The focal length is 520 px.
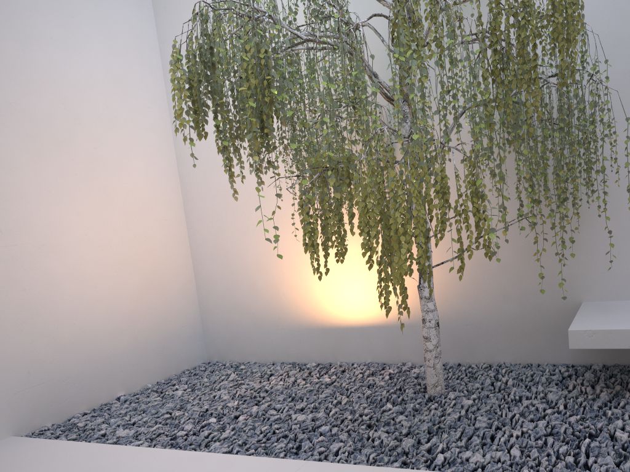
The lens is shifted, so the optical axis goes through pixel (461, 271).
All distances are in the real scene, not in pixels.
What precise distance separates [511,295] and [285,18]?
7.14ft

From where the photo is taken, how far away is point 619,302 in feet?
10.5

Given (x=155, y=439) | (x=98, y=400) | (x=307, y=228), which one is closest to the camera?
(x=307, y=228)

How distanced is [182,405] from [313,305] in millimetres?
1105

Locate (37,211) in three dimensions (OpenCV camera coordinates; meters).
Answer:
(-2.68, -0.37, 3.27)

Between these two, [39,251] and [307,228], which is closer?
[307,228]

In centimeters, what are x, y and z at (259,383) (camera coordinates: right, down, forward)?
(-143, 81, 371)

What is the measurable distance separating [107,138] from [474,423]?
10.9 feet

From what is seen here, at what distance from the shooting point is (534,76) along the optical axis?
2.13 m

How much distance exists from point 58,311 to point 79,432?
825 millimetres

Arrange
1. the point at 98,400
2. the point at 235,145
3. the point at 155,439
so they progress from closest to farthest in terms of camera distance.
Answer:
the point at 235,145, the point at 155,439, the point at 98,400

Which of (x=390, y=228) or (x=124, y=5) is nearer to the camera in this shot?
(x=390, y=228)

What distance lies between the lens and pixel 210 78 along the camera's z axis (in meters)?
2.08

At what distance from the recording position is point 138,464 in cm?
252

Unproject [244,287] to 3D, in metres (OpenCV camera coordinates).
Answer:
(-1.76, 0.13, 4.21)

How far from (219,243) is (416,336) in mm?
1872

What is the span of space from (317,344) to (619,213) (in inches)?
96.1

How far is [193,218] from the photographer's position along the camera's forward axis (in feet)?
14.1

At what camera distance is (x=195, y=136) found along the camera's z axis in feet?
13.6

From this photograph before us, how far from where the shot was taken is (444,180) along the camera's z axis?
6.30ft

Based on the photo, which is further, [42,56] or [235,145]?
[42,56]

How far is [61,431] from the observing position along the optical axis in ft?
10.4

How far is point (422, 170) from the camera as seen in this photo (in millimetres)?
1948
